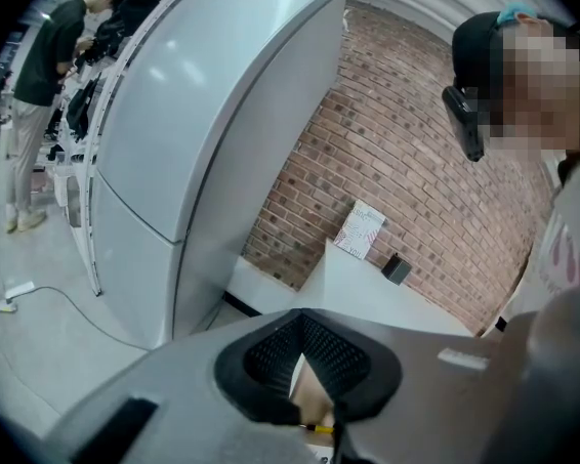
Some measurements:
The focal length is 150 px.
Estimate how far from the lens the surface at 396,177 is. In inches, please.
Around 26.4in.
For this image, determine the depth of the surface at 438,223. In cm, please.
Around 65.5cm.
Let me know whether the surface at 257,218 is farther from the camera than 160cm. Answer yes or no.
No.
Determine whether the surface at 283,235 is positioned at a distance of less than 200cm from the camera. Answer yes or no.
Yes.
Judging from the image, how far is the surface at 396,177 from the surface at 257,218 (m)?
Around 0.776m.
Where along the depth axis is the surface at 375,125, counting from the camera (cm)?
Around 63.9cm.
